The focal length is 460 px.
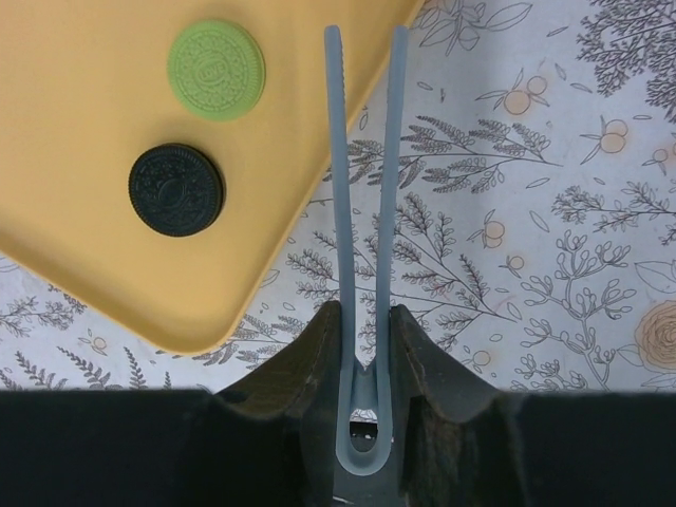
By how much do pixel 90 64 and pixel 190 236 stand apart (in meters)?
0.095

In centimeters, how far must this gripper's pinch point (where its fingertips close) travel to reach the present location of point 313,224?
9.6

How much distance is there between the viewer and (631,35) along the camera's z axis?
190 millimetres

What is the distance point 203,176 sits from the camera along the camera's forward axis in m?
0.223

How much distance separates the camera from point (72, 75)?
0.770 ft

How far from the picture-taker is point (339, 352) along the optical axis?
0.126 m

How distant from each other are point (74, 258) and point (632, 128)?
29.2 centimetres

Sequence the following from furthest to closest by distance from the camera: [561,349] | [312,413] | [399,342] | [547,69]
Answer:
[561,349]
[547,69]
[399,342]
[312,413]

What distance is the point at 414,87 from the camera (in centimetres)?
21.1

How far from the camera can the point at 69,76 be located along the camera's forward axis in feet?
0.771

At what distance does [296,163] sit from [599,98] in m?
0.143

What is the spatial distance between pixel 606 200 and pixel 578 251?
28 mm

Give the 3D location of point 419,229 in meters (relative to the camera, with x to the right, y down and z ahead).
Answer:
(0.041, -0.012, 0.227)

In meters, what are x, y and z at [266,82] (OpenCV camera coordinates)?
(-0.033, -0.081, 0.219)

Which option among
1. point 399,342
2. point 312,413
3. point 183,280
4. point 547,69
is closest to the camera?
point 312,413

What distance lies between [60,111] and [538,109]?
23.5 centimetres

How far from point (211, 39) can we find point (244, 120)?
0.038 m

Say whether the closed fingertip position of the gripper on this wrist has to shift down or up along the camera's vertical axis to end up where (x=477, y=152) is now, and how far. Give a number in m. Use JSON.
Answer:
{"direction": "up", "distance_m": 0.068}

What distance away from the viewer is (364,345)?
0.249 m

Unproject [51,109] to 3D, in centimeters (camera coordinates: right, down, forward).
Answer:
(-14.5, -7.3, 24.1)

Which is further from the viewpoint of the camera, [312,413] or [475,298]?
[475,298]

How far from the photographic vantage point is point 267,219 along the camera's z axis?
0.773ft

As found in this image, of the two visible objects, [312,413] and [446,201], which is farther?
[446,201]

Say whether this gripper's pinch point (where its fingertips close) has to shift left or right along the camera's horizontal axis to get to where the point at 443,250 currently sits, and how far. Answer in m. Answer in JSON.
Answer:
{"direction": "right", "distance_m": 0.044}

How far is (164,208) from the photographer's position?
23.0cm

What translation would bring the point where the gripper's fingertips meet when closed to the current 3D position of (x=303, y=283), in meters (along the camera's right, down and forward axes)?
(-0.027, -0.004, 0.096)

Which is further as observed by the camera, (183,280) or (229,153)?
(183,280)
